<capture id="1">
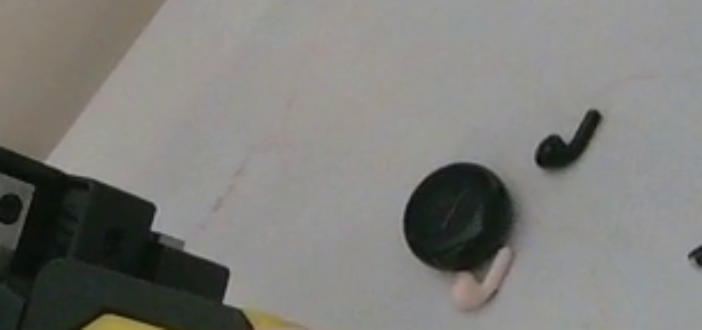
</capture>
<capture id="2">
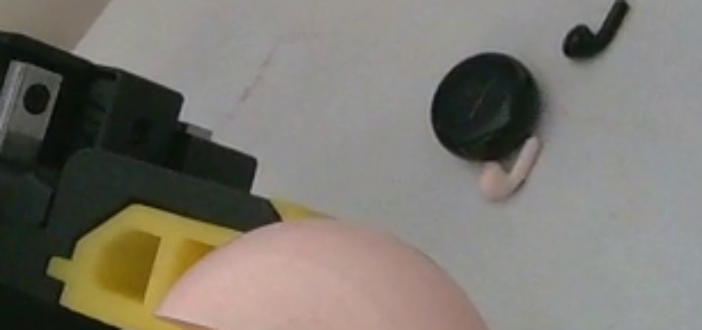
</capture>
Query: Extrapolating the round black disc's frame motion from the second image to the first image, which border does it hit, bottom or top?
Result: Bottom.
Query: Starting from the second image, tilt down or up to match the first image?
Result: Up.
